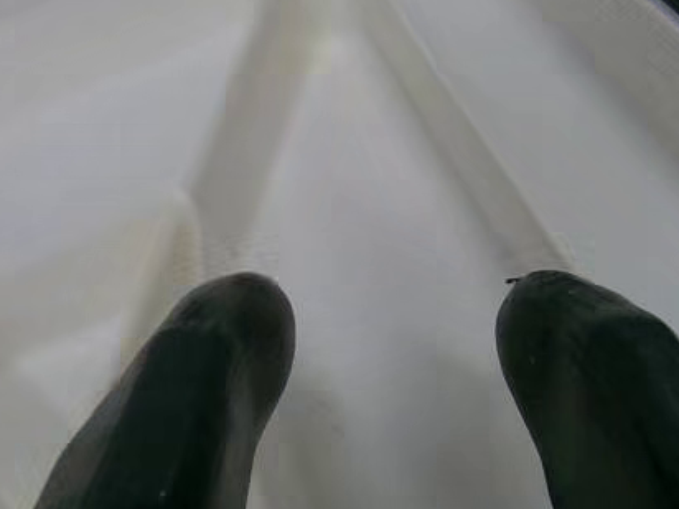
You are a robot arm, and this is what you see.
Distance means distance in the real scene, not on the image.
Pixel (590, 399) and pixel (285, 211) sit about 108 millimetres from each other.
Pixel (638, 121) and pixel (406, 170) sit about 57 millimetres from each other.
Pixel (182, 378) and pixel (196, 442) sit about 7 millimetres from each other.
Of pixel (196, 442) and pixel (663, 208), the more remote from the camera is pixel (663, 208).
